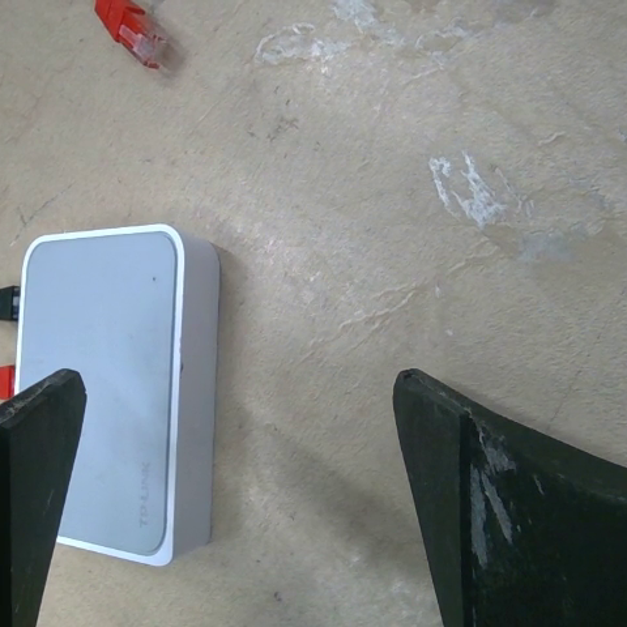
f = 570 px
Question: How far would the fingers have to move in a straight line to touch the red plug seen at <131, 29> (cm)? Round it. Tell me briefly.
Answer: Measured at the fingertips, my distance to the red plug seen at <131, 29> is 15 cm.

